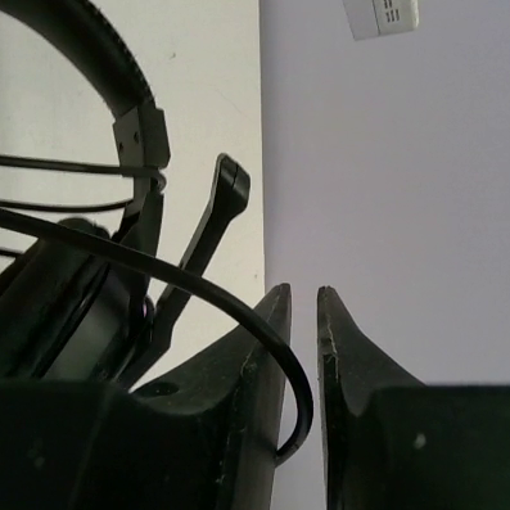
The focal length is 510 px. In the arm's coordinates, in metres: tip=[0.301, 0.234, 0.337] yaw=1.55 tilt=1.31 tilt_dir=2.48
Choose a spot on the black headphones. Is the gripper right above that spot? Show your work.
Black headphones: pixel (68, 314)
Where the gripper would land: (129, 286)
Error right in the picture ≈ -0.023 m
Error up in the picture ≈ -0.006 m
Picture right, in the arm's axes = (cos(yaw), sin(yaw)) = (cos(1.55), sin(1.55)) = (0.021, 1.000)
Picture up, in the arm's axes = (-sin(yaw), cos(yaw)) = (-1.000, 0.021)
Move = error right × picture right + error up × picture up = -0.023 × (0.021, 1.000) + (-0.006) × (-1.000, 0.021) = (0.006, -0.023) m
Target = tip + move = (0.301, 0.234) + (0.006, -0.023) = (0.307, 0.211) m
Length of the move = √(0.006² + (-0.023)²) = 0.024 m
Lined up (within 0.02 m)? 0.024 ≥ 0.02, so no
